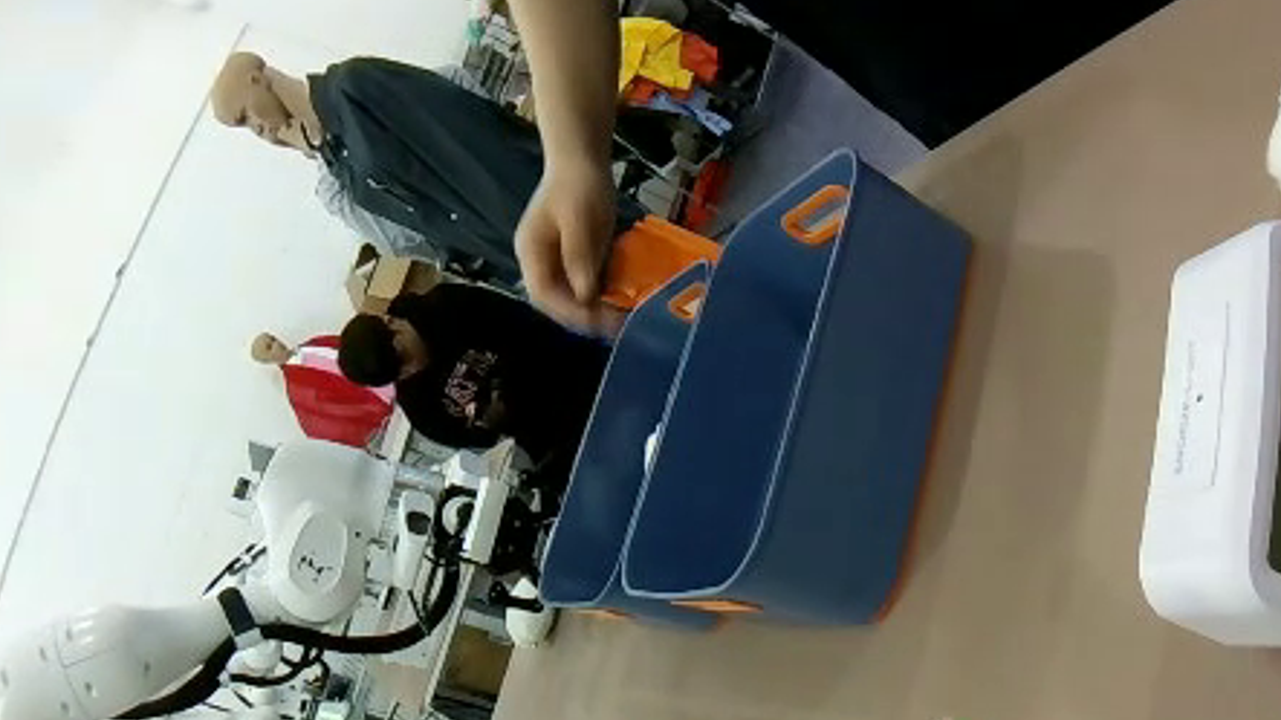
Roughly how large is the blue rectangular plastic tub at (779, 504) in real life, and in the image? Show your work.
True size ≈ 25.7 cm
Edge pixels: (748, 609), (878, 174)
Apparent size = √((878 - 748)² + (609 - 174)²) = 454 px
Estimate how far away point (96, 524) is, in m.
4.290
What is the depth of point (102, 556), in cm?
429.9
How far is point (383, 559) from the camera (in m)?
1.003
